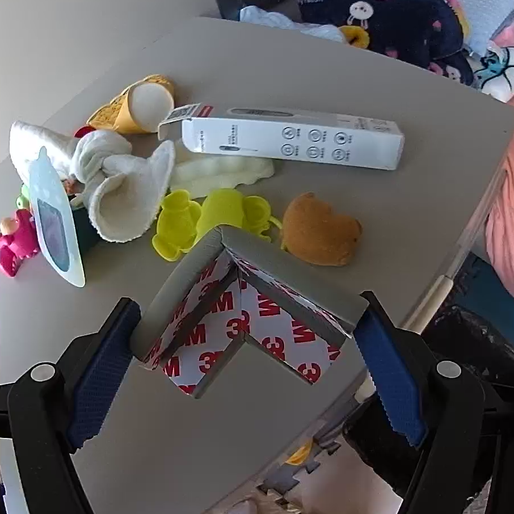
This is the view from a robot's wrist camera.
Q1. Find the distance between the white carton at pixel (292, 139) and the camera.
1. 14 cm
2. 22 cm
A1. 2

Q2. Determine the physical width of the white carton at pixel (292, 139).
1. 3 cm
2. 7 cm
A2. 1

